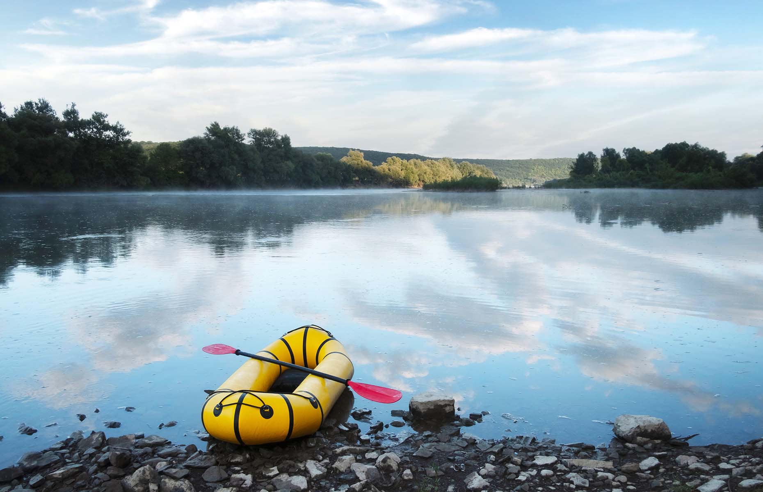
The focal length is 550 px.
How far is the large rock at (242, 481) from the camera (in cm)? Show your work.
Edges: (229, 478), (252, 482)
Real size: about 16.6 cm
Apparent size = sqrt((252 - 229)^2 + (482 - 478)^2) = 23 px
Distance = focal length * real size / apparent size = 550 * 16.6 / 23 = 397.0 cm
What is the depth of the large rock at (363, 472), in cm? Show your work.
Edges: (350, 469), (381, 475)
Real size: about 22.4 cm
Apparent size = sqrt((381 - 350)^2 + (475 - 469)^2) = 32 px
Distance = focal length * real size / apparent size = 550 * 22.4 / 32 = 385.0 cm
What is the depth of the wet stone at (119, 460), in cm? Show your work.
Edges: (108, 458), (131, 458)
Real size: about 17.0 cm
Apparent size = 131 - 108 = 23 px
Distance = focal length * real size / apparent size = 550 * 17.0 / 23 = 406.5 cm
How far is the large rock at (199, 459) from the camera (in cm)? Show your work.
Edges: (184, 461), (216, 461)
Real size: about 24.1 cm
Apparent size = 216 - 184 = 32 px
Distance = focal length * real size / apparent size = 550 * 24.1 / 32 = 414.2 cm
